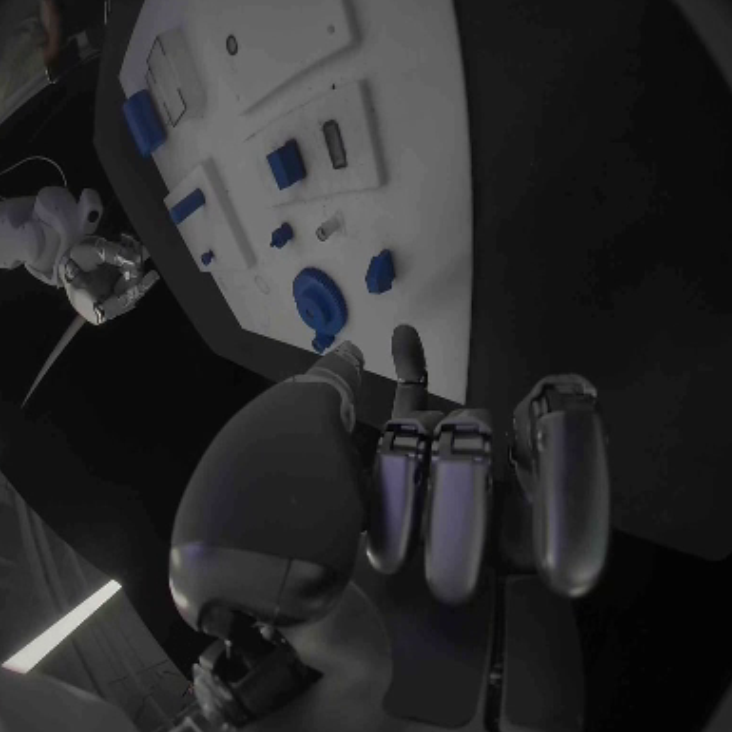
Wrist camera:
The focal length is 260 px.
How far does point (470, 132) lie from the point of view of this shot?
Roughly 110 mm.
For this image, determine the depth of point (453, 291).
I'd say 174 mm.
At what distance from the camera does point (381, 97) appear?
The camera is 116 mm from point (381, 97).
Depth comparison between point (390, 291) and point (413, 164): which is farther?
Point (390, 291) lies farther out.
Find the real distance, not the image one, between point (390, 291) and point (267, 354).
That's roughly 351 mm.
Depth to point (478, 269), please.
159 mm.
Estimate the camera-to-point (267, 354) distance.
487 mm.
